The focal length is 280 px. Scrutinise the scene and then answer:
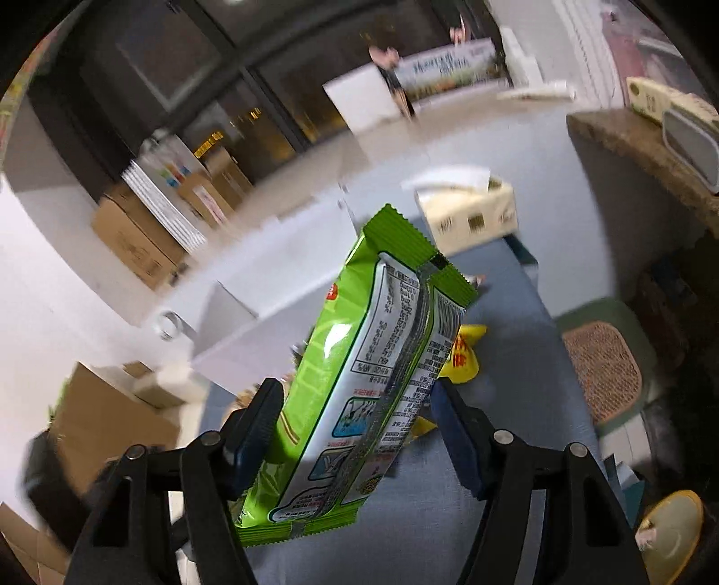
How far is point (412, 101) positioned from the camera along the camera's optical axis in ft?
1.810

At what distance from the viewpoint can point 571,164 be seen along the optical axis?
1.195 feet

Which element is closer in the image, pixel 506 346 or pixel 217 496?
pixel 217 496

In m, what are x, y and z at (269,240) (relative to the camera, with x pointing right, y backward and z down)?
(-0.176, -0.541, -0.147)

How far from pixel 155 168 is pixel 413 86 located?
844 mm

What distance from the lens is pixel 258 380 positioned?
0.373 meters

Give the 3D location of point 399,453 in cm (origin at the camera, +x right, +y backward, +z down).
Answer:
(4.5, -24.9, 14.2)

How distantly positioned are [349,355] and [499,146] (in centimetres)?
49.2

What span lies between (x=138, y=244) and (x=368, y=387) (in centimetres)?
103.2

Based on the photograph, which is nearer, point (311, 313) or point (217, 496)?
point (217, 496)

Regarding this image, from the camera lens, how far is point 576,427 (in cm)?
17.2

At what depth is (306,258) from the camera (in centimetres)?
47.9

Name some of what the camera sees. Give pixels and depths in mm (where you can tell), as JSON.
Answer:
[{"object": "large green snack bag", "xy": [373, 374], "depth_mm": 90}, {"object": "green stool", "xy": [602, 360]}]

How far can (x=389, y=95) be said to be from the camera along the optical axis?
0.592 meters

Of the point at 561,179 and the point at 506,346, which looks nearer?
the point at 506,346

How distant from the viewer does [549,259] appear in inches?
21.30

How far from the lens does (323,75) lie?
682 mm

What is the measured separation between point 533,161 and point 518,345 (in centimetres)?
37.7
